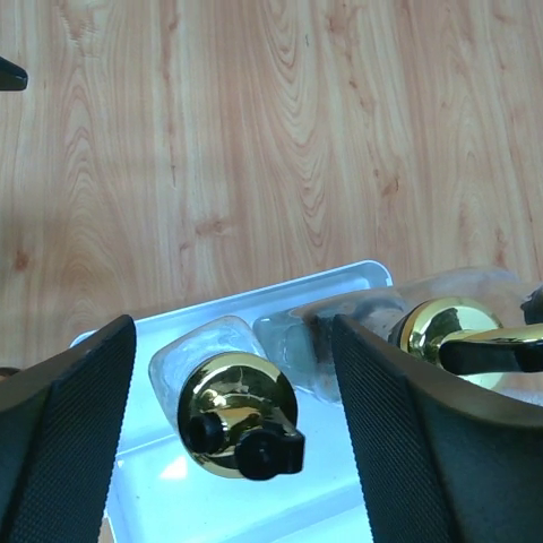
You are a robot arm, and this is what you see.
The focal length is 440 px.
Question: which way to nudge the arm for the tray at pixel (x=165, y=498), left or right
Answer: left

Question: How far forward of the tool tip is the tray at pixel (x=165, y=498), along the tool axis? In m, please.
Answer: around 0.008 m

